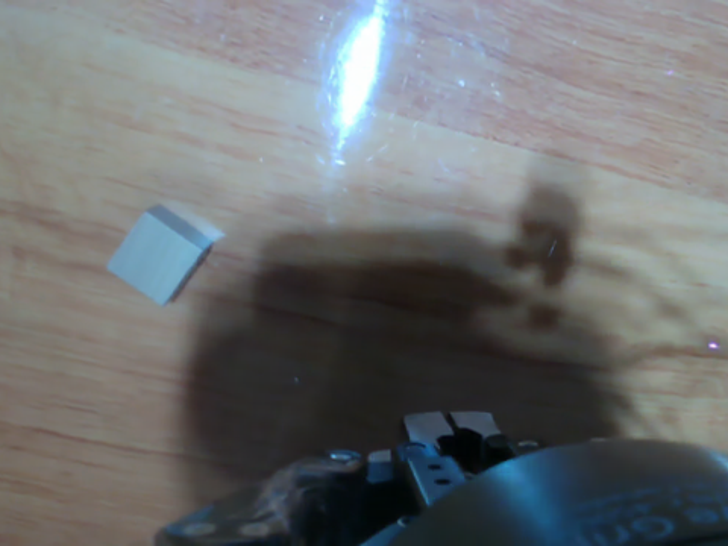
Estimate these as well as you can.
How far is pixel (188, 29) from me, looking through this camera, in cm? 29.6 centimeters
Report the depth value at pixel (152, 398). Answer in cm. 32.3 centimeters
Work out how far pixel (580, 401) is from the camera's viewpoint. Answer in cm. 33.3 centimeters
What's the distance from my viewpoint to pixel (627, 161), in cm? 31.4 centimeters
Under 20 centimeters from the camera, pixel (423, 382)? no
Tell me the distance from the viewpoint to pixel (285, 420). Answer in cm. 32.8 centimeters
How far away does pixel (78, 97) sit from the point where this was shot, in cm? 29.8 centimeters
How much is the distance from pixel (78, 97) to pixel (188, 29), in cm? 5.8 centimeters
